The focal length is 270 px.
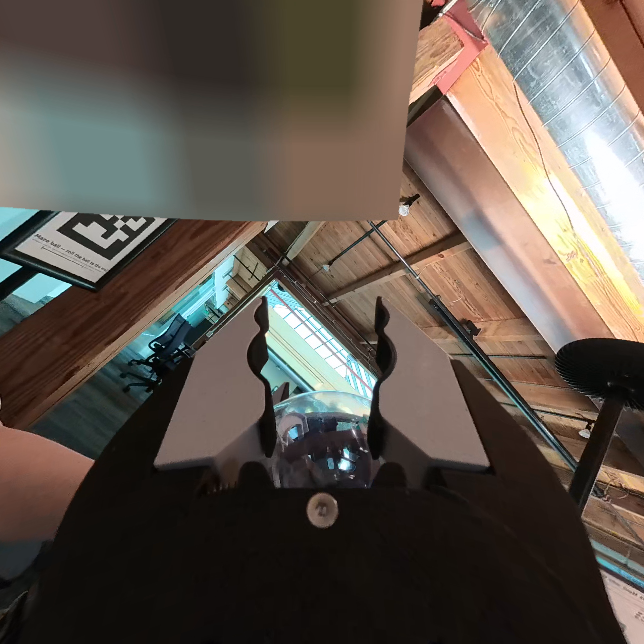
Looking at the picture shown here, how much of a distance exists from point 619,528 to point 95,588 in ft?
25.086

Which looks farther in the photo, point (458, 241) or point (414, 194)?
point (414, 194)

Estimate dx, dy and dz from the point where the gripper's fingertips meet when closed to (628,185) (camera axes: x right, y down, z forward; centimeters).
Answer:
(134.7, -58.6, 103.7)

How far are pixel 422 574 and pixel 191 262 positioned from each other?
91.5 cm

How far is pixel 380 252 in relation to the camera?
3.897 metres

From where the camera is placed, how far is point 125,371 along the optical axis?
11.772 feet

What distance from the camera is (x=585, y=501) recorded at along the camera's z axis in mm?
839

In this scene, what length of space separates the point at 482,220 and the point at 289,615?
2226 millimetres

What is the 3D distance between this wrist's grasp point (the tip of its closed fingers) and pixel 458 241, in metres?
2.959

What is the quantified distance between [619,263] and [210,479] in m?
2.415

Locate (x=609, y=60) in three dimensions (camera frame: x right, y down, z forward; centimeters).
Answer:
(112.1, -101.9, 105.3)

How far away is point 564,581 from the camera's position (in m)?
0.045

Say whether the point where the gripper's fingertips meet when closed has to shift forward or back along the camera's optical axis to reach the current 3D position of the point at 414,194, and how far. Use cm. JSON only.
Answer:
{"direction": "forward", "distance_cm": 270.0}

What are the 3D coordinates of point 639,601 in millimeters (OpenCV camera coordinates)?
(581, 512, 495)

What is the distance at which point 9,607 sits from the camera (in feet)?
0.909

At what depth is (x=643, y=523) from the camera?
13.274 feet

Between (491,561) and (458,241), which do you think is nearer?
(491,561)

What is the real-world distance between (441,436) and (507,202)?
2215 millimetres

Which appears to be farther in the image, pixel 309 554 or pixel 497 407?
pixel 497 407

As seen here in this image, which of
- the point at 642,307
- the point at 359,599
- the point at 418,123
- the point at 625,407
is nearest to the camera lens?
the point at 359,599

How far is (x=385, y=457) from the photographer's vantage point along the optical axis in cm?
7.4

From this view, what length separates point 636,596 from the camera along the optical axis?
504 mm

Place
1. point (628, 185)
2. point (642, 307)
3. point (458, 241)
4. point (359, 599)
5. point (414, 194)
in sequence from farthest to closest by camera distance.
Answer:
1. point (414, 194)
2. point (458, 241)
3. point (642, 307)
4. point (628, 185)
5. point (359, 599)

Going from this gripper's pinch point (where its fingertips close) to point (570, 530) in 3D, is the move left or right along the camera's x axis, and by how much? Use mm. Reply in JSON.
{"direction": "right", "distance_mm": 47}

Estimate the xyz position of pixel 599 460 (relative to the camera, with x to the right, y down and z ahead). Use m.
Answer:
(0.909, 0.453, 0.884)

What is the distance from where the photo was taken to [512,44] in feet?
3.610

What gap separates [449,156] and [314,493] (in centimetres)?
195.0
